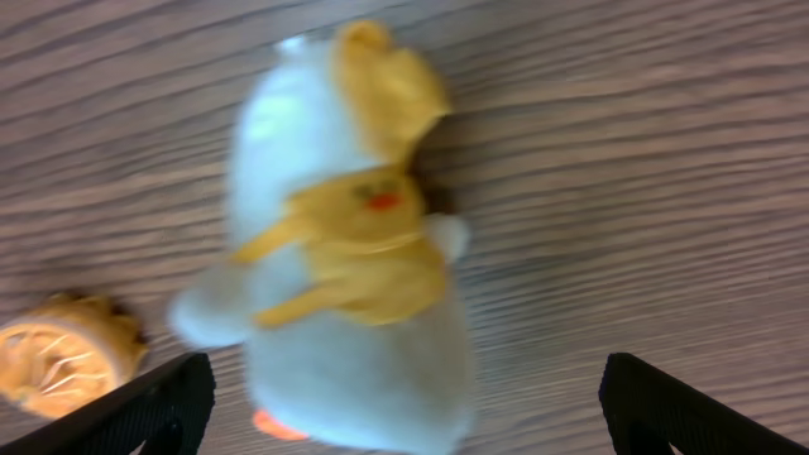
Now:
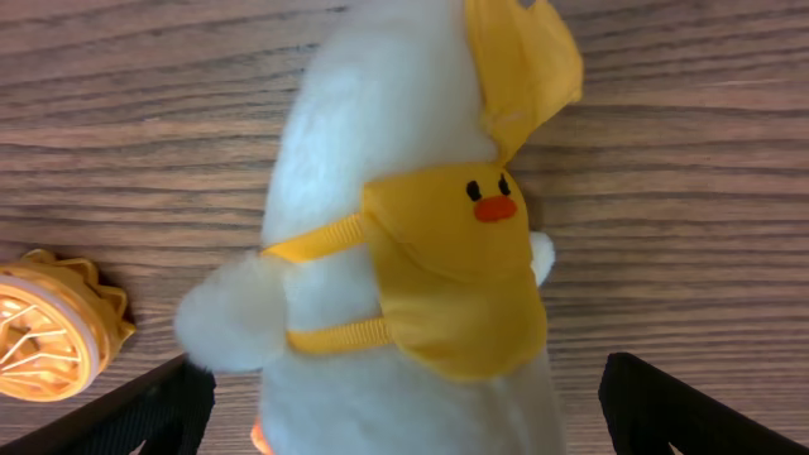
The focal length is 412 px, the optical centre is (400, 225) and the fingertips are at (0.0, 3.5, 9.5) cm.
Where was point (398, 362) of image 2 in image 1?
[332, 319]
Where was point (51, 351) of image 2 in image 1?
[80, 372]
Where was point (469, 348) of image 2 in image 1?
[381, 299]
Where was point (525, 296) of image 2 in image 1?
[418, 257]
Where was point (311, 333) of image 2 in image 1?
[269, 311]
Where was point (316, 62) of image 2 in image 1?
[243, 118]
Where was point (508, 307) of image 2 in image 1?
[406, 267]
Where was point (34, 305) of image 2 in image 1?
[63, 336]
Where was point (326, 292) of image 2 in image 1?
[274, 279]
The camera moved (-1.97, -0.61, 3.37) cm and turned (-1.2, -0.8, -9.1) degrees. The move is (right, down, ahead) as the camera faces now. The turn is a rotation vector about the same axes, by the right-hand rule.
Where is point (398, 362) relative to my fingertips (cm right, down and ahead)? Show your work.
Same point in image 1: (332, 319)
Lens distortion: small
With the camera's turn undone = (332, 319) rotated by (1.2, 0.8, 9.1) degrees = (325, 298)
Parallax in x = 325 - 398 = -73 px
Pixels from centre = 325 - 400 = -75 px
Depth = (focal length * move right - pixels from centre * move ahead) / parallax = (412 * (-1.97) - (-75) * 3.37) / (-73) = (-811.64 - (-252.75)) / (-73) = -558.89 / (-73) = 7.7 cm
Right of the camera = (x - centre x) * depth / focal length = (398 - 400) * 7.7 / 412 = 0.0 cm
Down from the camera = (y - centre y) * depth / focal length = (362 - 225) * 7.7 / 412 = 2.6 cm
Offset = (right, down, depth) - fingertips = (0.0, 2.6, 7.7) - (0.0, 3.5, 9.5) = (0.0, -0.9, -1.8) cm
Between the fingers? maybe
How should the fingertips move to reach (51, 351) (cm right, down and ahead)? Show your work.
Same point in image 1: (80, 372)
Lens distortion: small
With the camera's turn undone = (80, 372) rotated by (1.2, 0.8, 9.1) degrees = (73, 310)
Parallax in y = 310 - 351 = -41 px
Pixels from centre = 310 - 225 = 85 px
Depth = (focal length * move down - pixels from centre * move ahead) / parallax = (412 * (-0.61) - 85 * 3.37) / (-41) = (-251.32 - 286.45) / (-41) = -537.77 / (-41) = 13.1 cm
Right of the camera ~ -11.3 cm
Down from the camera ~ 4.1 cm
Offset = (right, down, depth) - fingertips = (-11.3, 4.1, 13.1) - (0.0, 3.5, 9.5) = (-11.3, 0.6, 3.6) cm
Between the fingers? no
